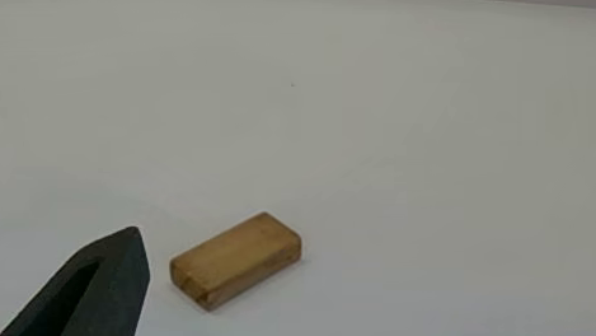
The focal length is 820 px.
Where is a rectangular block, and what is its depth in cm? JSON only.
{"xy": [237, 260], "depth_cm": 39.4}
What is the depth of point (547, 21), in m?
0.68
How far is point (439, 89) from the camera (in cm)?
57.2
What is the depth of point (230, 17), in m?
0.64
